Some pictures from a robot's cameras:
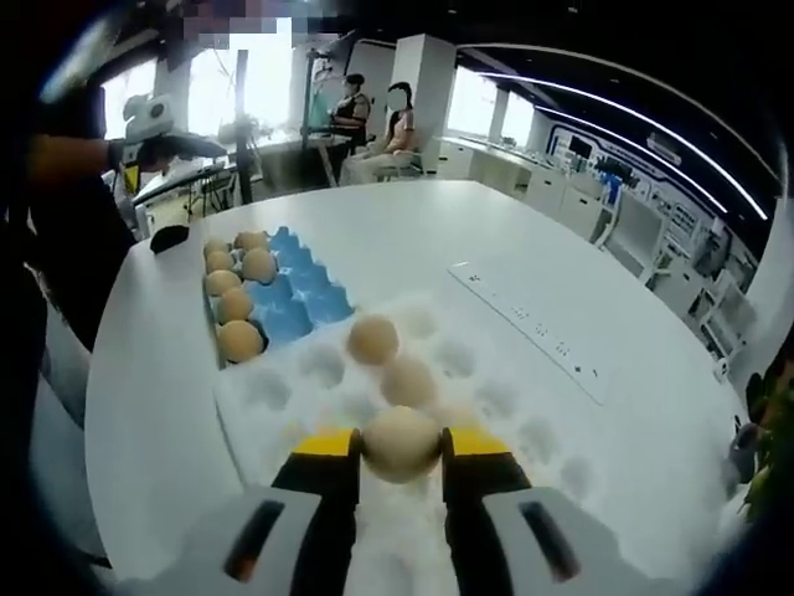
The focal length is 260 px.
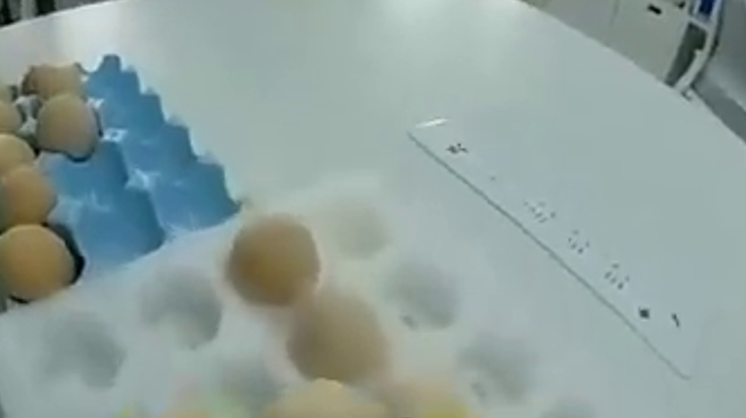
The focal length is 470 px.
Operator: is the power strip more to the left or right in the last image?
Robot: right
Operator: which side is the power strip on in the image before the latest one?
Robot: right
